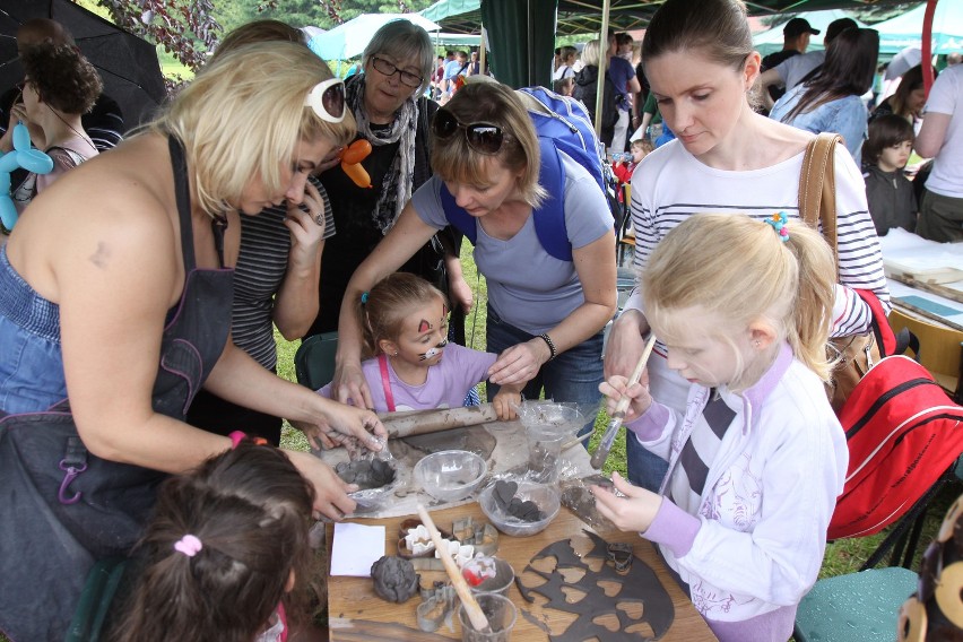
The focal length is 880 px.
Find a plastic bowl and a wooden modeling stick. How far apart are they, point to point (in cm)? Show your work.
Plastic bowl: pixel (523, 494), depth ≈ 138.0 cm
Wooden modeling stick: pixel (621, 409), depth ≈ 134.1 cm
Gap across the image ≈ 20.1 cm
Depth gap = 138.0 - 134.1 = 3.9 cm
Total distance = √(gap across the image² + depth gap²) = √(20.1² + 3.9²) = 20.5 cm
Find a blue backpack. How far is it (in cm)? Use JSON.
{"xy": [552, 178], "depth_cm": 167.8}
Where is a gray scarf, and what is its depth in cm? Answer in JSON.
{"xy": [401, 159], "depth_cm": 217.4}
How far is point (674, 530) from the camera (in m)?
1.186
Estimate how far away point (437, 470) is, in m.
1.485
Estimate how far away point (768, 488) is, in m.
1.188
